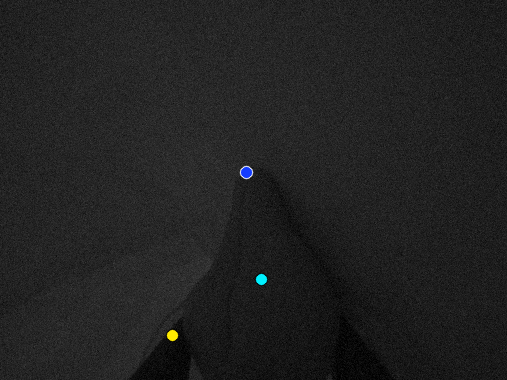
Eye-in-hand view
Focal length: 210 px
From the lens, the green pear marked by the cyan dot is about 71 mm away.
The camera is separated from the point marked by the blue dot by 99 mm.
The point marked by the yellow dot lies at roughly 75 mm from the camera.
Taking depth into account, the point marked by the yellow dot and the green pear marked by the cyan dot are 38 mm apart.
